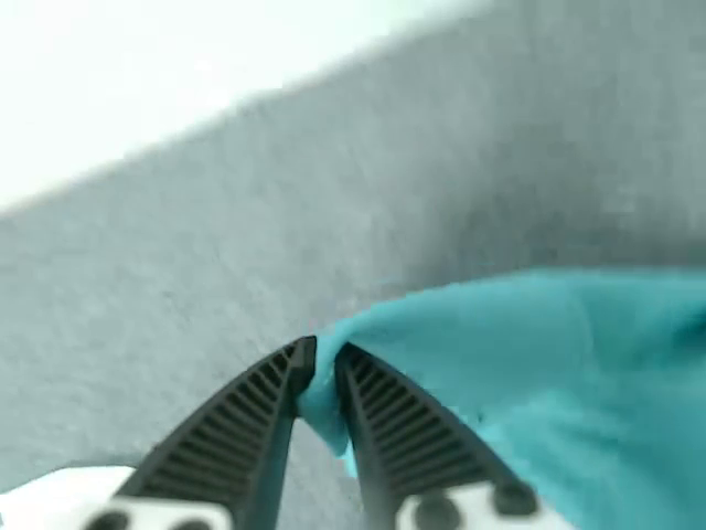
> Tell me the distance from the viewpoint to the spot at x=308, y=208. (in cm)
36.5
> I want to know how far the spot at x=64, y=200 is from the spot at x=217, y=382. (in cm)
23.3
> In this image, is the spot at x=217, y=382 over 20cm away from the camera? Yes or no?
Yes.
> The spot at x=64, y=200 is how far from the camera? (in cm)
44.8
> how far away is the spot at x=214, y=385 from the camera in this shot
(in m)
0.357
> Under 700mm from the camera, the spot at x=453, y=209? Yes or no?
Yes.
